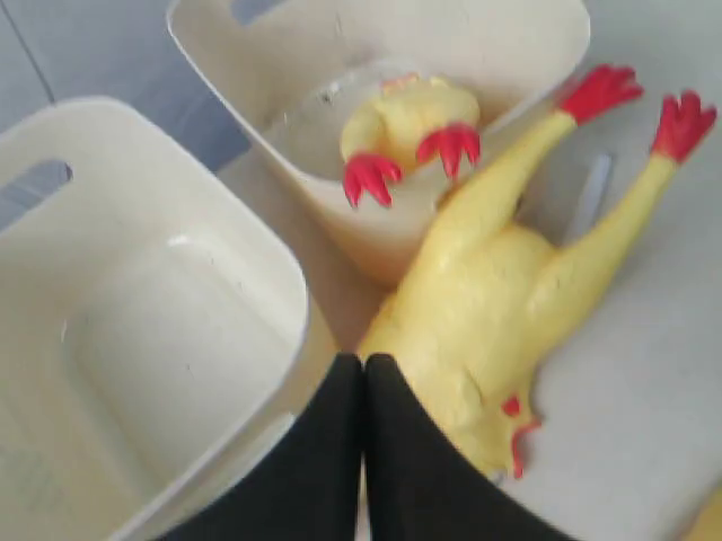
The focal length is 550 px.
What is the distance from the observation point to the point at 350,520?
6.3cm

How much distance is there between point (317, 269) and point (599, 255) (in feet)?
0.663

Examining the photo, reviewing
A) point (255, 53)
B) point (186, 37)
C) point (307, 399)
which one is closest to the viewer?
point (307, 399)

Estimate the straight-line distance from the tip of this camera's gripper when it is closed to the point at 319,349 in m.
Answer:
0.129

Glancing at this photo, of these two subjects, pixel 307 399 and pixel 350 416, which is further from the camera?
pixel 307 399

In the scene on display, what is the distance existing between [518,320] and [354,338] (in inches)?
5.39

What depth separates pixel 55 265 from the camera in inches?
15.47

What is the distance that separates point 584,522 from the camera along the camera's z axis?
0.959ft

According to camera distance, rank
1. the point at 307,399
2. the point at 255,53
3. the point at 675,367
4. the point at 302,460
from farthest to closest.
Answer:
the point at 255,53 → the point at 675,367 → the point at 307,399 → the point at 302,460

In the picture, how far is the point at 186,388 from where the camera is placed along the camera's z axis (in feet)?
1.227

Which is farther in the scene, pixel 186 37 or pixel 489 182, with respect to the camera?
pixel 186 37

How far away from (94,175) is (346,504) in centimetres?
35.6

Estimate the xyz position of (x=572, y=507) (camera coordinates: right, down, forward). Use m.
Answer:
(0.113, 0.139, 0.297)

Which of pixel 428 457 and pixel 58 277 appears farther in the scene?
pixel 58 277

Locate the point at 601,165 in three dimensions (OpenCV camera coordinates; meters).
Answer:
(0.174, -0.057, 0.401)

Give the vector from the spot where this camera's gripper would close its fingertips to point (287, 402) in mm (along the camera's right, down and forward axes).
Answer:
(-31, 33, 110)

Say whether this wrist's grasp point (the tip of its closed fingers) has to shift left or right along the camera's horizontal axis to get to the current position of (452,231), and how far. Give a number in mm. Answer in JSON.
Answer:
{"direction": "right", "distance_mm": 44}

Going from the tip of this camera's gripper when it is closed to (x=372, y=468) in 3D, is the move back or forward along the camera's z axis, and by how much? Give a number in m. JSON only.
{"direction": "back", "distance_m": 0.029}

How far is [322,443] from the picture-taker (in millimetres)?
81

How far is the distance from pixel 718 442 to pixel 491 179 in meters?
0.188

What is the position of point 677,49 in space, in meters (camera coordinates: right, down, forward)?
(0.251, -0.154, 0.443)

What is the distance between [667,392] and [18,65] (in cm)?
51.1

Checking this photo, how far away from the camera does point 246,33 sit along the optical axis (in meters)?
0.421

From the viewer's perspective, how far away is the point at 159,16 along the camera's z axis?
19.21 inches

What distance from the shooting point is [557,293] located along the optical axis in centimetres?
25.8

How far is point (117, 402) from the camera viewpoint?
379mm

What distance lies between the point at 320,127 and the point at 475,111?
17.5 centimetres
